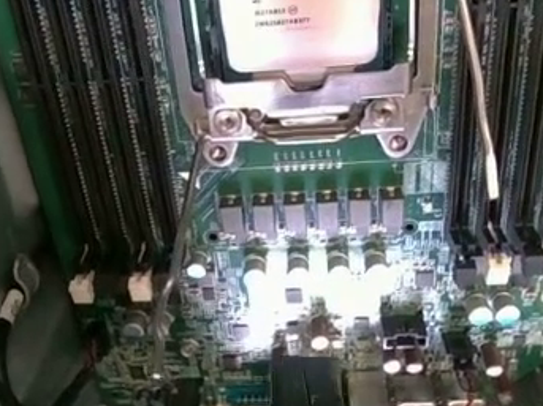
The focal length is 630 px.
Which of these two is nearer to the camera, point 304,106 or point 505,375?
point 304,106

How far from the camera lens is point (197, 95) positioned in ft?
0.612

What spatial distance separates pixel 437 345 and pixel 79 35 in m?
0.166

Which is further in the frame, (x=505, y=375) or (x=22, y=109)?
(x=505, y=375)

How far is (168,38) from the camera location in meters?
0.179

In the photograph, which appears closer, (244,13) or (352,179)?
(244,13)

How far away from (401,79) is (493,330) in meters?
0.109

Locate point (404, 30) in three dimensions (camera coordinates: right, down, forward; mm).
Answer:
(37, -49, 176)

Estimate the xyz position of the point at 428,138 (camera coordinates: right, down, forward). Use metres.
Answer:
(0.048, -0.020, 0.193)

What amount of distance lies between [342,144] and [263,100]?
3.0cm

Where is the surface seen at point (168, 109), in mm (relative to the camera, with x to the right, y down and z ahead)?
(-32, -29, 191)

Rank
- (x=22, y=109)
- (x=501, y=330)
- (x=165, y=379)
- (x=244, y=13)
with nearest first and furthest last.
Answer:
(x=244, y=13), (x=22, y=109), (x=501, y=330), (x=165, y=379)

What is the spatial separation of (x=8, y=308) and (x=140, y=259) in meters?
0.044

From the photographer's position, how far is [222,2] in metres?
0.166

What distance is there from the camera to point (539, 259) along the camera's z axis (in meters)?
0.192

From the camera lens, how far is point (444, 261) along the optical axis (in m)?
0.216

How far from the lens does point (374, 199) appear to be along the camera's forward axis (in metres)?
0.204

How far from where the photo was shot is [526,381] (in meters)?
0.242

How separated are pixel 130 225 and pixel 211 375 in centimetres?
7.7

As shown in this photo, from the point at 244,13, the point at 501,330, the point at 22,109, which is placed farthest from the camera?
the point at 501,330

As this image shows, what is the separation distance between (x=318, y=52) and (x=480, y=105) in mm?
48

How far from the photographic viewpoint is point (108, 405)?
0.853 feet

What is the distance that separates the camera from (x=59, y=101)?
18.9 cm
